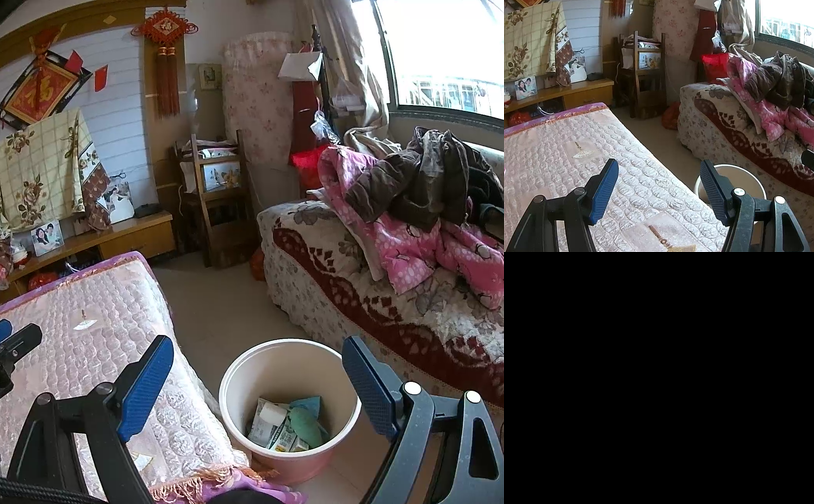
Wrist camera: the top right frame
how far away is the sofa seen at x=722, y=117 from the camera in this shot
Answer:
Estimated at 77.0 cm.
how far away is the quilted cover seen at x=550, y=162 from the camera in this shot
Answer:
Estimated at 37.1 cm.
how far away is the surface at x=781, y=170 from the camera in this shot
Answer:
Estimated at 49.4 cm.
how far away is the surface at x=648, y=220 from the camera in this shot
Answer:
Estimated at 25.9 cm.
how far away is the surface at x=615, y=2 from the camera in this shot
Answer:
Estimated at 127.9 cm.
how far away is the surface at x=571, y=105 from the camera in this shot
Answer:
Estimated at 130.1 cm.
